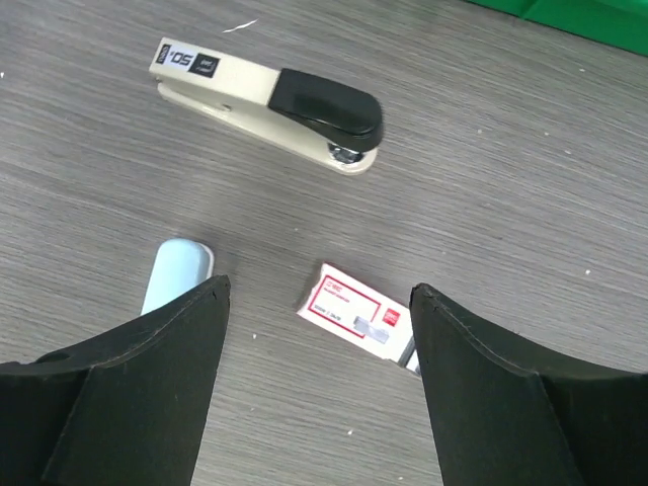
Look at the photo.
<question>Okay, the red-and-white box at 340,304 versus the stapler at 314,116: which one's closer to the camera?
Options: the stapler | the red-and-white box</question>
<answer>the stapler</answer>
<question>Sanity check: how long is the stapler at 314,116 really?
Options: 144 millimetres | 82 millimetres</question>
<answer>144 millimetres</answer>
